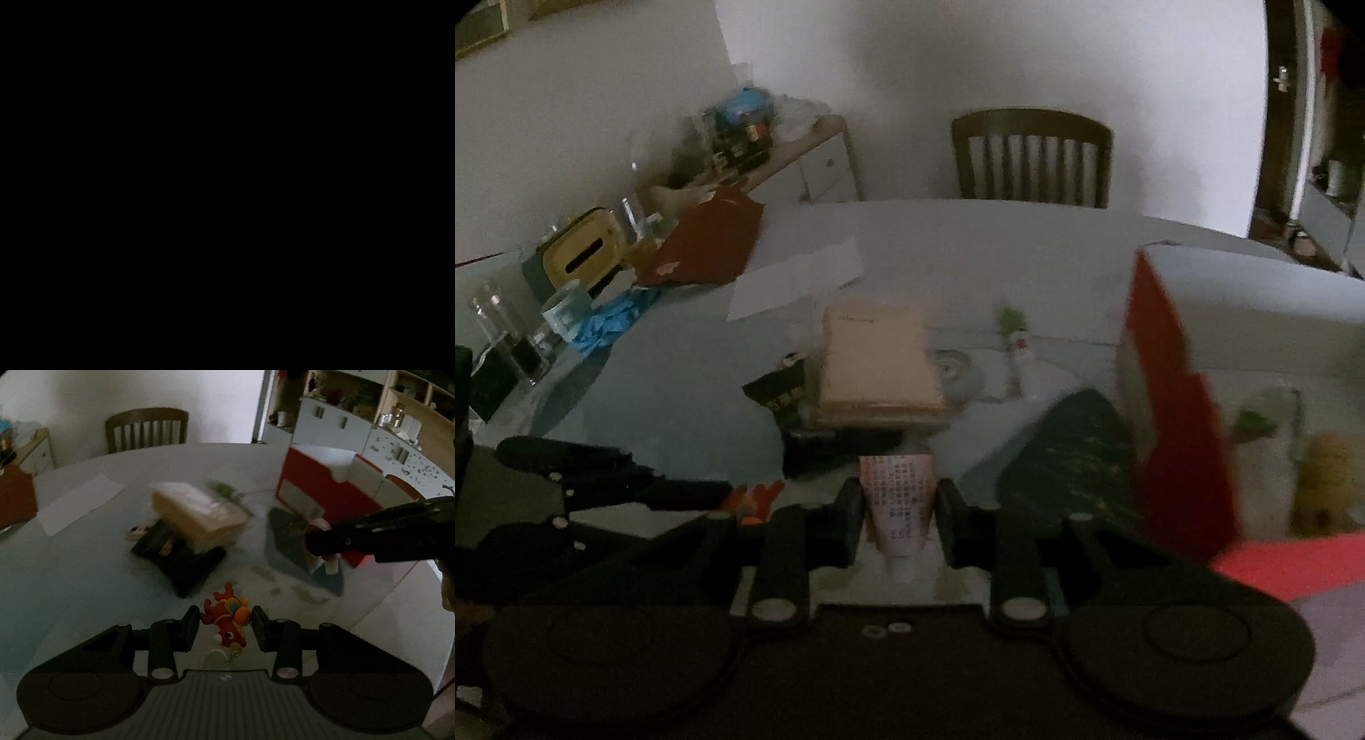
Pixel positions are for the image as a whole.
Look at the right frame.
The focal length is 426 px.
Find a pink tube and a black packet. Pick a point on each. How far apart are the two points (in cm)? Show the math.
Pink tube: pixel (898, 502), depth ≈ 12.8 cm
Black packet: pixel (779, 393), depth ≈ 28.5 cm
Offset across the image ≈ 8.8 cm
Depth offset = 28.5 − 12.8 = 15.7 cm
Total distance = √(offset across the image² + depth offset²) = √(8.8² + 15.7²) = 18.0 cm
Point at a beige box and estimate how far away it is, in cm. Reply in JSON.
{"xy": [880, 365], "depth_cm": 27.7}
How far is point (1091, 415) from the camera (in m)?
0.281
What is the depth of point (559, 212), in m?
0.569
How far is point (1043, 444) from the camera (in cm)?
27.3
